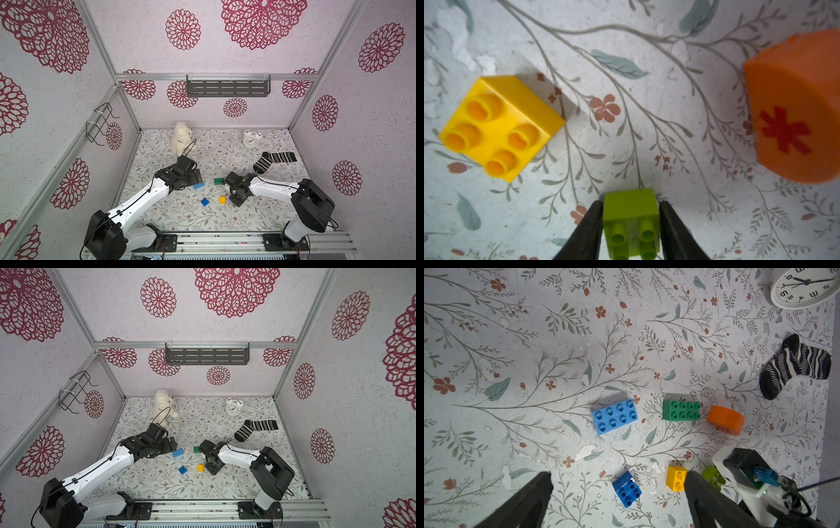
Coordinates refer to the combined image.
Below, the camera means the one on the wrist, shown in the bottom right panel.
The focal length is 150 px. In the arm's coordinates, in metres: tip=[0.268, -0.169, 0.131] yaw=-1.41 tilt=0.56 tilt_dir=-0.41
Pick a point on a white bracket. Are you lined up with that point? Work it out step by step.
White bracket: pixel (724, 465)
Where the gripper would land: (594, 432)
Gap right in the image: about 0.156 m
Gap up in the image: about -0.034 m
Image right, in the arm's axes = (cos(yaw), sin(yaw)) = (cos(-1.41), sin(-1.41)) = (0.160, -0.987)
Image up, in the arm's axes = (-sin(yaw), cos(yaw)) = (0.987, 0.160)
Move = gap right * image right + gap up * image up = 0.156 * (0.160, -0.987) + (-0.034) * (0.987, 0.160) = (-0.009, -0.159) m
Target = tip + move = (0.268, -0.169) + (-0.009, -0.159) = (0.259, -0.328) m
Length of the move = sqrt((-0.009)^2 + (-0.159)^2) = 0.159 m
Lined up (within 0.02 m)? 0.159 >= 0.02, so no
